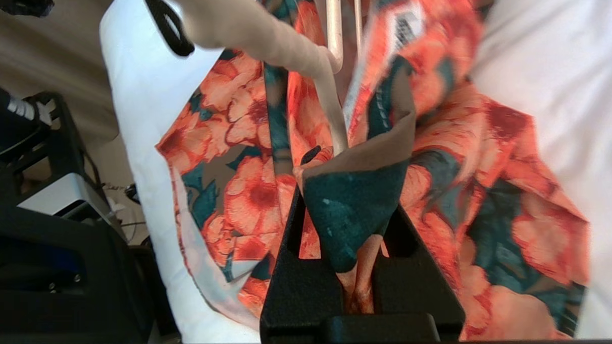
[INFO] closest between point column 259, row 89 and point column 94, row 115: Point column 259, row 89.
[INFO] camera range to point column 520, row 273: 25.9 cm.
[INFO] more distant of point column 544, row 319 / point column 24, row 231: Point column 24, row 231.
